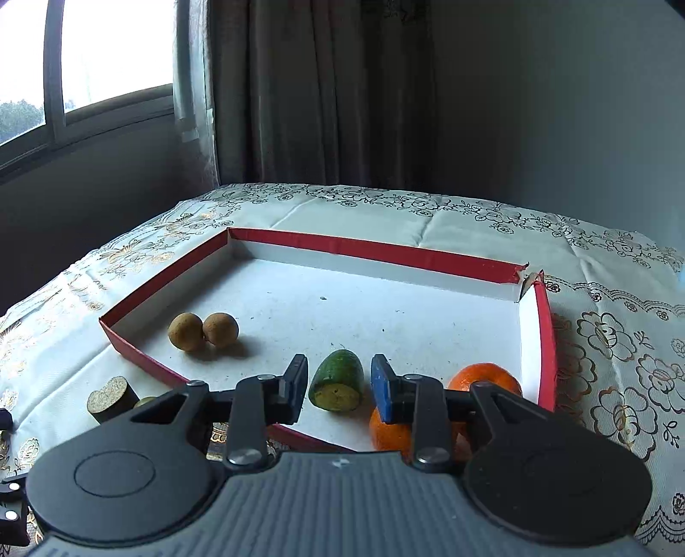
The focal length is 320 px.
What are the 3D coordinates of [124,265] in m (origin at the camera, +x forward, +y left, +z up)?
(0.367, 0.292, 0.027)

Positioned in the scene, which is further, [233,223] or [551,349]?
[233,223]

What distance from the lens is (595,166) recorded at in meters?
0.703

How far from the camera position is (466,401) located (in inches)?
3.26

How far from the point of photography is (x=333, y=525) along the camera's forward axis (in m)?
0.040

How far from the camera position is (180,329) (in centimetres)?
21.2

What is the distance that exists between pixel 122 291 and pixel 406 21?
1.217 metres

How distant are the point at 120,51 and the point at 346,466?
3.378 feet

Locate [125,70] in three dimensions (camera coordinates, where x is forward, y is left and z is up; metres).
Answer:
(0.581, 0.584, 0.586)

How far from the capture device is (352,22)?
689mm

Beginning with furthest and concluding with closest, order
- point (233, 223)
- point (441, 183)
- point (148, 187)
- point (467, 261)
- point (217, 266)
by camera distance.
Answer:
1. point (441, 183)
2. point (148, 187)
3. point (233, 223)
4. point (217, 266)
5. point (467, 261)

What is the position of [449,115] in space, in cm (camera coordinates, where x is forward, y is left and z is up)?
(102.9, -41.4, 63.2)

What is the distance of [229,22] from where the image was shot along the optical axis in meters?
0.524

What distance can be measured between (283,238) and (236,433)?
27.5 centimetres

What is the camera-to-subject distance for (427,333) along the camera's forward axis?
0.763 ft

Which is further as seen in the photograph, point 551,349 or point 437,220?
point 437,220

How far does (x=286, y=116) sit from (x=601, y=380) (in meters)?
0.807

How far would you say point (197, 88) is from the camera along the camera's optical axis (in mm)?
605

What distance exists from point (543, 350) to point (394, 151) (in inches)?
40.62

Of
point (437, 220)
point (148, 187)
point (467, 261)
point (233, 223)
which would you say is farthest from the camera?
point (148, 187)

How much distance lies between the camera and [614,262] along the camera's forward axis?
31.1 cm

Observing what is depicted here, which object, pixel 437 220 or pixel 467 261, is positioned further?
pixel 437 220

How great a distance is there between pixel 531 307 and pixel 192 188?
79.6 centimetres
